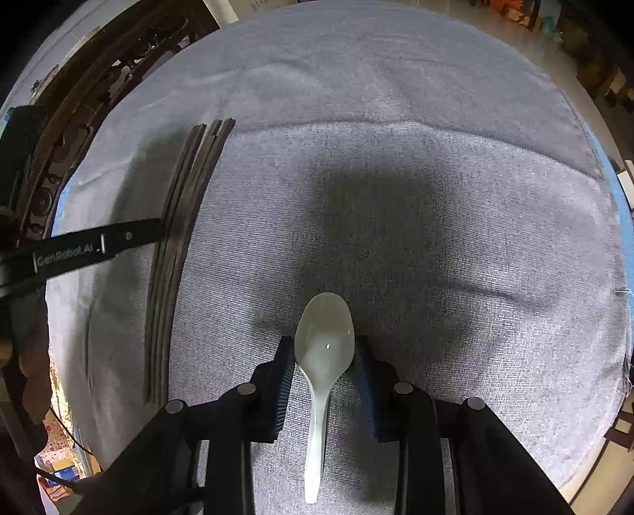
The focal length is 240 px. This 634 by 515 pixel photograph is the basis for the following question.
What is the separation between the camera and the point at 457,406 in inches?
2.63

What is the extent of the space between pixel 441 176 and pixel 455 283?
63mm

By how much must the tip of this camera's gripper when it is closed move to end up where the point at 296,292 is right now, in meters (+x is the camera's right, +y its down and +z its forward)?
(-0.014, -0.030, 0.001)

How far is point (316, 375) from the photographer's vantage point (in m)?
0.110

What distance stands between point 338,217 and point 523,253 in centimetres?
11.3

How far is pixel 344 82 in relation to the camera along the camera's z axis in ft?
0.479

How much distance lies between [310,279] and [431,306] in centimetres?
6.5

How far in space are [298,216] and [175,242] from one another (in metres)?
0.096

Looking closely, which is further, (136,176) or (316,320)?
(136,176)

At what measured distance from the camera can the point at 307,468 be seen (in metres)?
0.106

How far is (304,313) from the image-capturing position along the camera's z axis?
0.119 metres

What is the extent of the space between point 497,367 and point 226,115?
0.270 m

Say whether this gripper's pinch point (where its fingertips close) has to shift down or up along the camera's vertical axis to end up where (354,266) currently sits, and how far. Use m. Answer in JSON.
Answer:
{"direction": "up", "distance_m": 0.043}

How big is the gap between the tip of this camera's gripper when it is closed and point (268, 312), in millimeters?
35

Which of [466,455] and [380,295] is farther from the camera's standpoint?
[380,295]

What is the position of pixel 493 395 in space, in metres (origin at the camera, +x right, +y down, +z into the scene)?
(0.095, 0.065, 0.099)

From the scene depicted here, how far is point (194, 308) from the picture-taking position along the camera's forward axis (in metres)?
0.143

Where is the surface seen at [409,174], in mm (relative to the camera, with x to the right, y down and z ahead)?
(52, -61, 125)

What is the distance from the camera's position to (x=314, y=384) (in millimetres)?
110

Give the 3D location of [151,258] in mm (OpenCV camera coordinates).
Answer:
(-134, -17, 158)

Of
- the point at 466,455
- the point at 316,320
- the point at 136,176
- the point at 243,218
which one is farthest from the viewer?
the point at 136,176

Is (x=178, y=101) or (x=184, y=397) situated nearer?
(x=184, y=397)

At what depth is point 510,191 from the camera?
0.110 metres

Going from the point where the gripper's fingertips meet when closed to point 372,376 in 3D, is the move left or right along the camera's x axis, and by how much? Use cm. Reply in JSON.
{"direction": "right", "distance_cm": 1.9}

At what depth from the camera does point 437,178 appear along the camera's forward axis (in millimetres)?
122

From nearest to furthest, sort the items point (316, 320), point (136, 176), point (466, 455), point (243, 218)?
point (466, 455) → point (316, 320) → point (243, 218) → point (136, 176)

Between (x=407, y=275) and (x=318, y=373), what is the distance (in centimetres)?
6.6
